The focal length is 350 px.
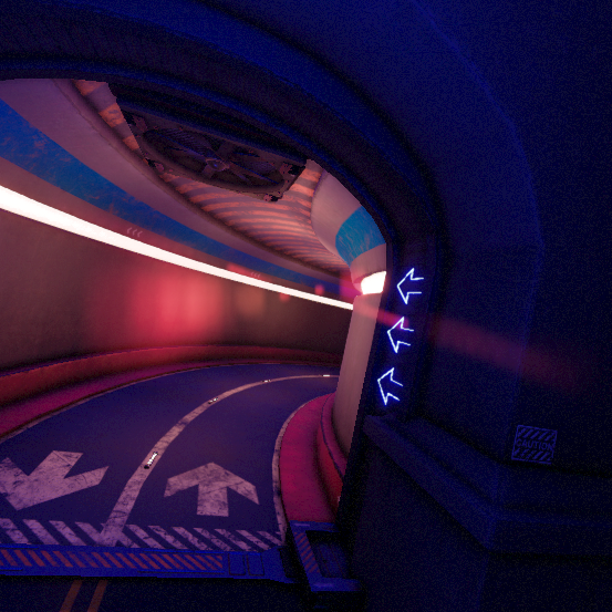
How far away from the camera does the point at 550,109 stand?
6068 mm

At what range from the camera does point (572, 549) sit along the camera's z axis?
566 centimetres

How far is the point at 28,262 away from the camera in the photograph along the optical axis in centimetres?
1475

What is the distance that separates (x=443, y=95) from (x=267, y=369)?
30.8m

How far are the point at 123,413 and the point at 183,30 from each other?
1563 cm

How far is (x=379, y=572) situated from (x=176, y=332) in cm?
2444

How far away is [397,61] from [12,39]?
26.9 feet

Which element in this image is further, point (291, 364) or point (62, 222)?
point (291, 364)

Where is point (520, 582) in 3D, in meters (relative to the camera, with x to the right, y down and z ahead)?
(3.38, 4.34, 5.78)

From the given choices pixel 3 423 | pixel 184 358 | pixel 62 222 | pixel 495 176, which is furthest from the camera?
pixel 184 358

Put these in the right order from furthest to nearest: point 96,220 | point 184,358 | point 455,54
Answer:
point 184,358
point 96,220
point 455,54

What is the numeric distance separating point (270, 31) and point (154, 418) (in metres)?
16.0

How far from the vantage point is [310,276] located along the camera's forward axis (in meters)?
41.9

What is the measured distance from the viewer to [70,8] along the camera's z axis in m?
6.36

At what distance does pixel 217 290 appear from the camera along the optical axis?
32.9 meters

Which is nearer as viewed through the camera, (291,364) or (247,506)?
(247,506)

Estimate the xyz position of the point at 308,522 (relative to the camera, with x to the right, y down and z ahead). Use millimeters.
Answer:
(60, 6317, 10629)

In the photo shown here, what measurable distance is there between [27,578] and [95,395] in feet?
39.1

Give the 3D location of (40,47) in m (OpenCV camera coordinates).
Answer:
(-5.99, -5.85, 7.72)

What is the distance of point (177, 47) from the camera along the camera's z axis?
23.5ft

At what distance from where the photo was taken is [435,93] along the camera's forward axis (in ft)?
21.5

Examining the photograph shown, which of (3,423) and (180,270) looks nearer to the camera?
(3,423)

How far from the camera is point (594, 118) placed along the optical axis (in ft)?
20.8
